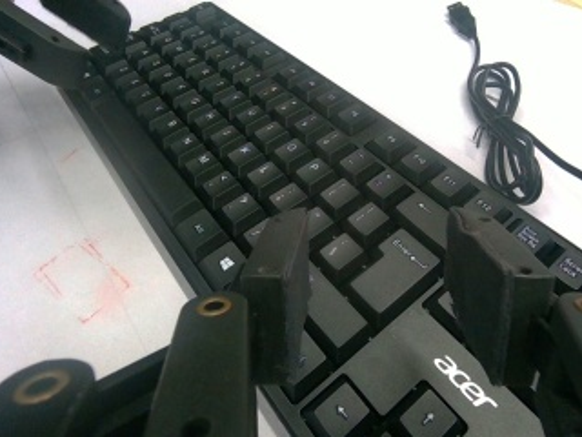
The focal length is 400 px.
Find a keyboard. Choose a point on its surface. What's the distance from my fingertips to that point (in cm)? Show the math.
Where the fingertips would meet: at (374, 241), depth ≈ 11.2 cm
Keyboard: at (237, 141), depth ≈ 20.4 cm
Forward = object depth - fingertip depth = 20.4 - 11.2 = 9.2 cm
Right of the fingertips ≈ -6.3 cm
Down from the fingertips ≈ -4.6 cm
Total distance = √(forward² + right² + down²) = √(9.2² + (-6.3)² + (-4.6)²) = 12.1 cm
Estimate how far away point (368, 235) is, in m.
0.16
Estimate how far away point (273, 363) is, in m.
0.08
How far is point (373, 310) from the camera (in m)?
0.14
